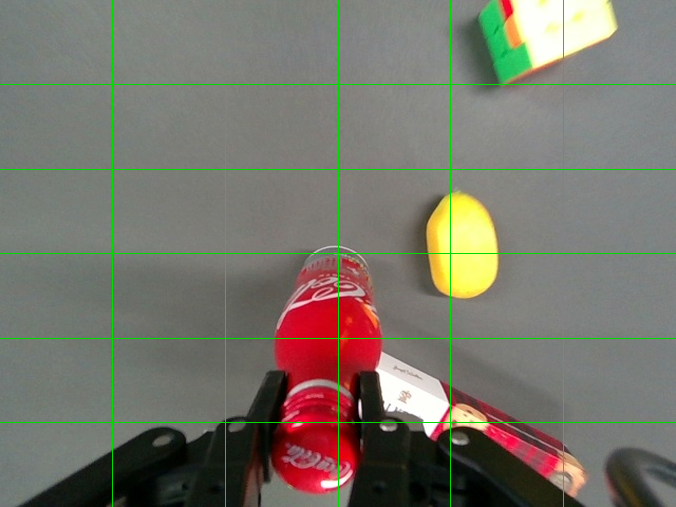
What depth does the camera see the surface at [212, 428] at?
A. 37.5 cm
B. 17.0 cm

A.

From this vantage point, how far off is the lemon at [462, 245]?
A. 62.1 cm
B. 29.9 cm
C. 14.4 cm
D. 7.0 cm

B.

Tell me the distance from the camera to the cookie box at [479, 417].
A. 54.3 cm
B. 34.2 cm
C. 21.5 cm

B.

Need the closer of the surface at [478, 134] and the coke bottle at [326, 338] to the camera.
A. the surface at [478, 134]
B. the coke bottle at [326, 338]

B.

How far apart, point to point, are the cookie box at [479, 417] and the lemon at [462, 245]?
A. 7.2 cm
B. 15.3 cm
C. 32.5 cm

B.

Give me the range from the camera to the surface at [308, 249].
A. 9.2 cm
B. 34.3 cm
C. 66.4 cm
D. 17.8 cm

B.

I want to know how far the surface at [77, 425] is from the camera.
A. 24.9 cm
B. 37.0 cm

B.

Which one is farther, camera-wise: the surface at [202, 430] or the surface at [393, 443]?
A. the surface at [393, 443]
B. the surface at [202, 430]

B.

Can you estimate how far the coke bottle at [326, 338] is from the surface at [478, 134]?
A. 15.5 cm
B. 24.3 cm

B.

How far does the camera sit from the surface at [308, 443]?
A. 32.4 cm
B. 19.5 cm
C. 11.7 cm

C.

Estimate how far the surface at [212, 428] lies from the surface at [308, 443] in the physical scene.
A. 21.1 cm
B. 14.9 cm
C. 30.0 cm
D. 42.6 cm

C.

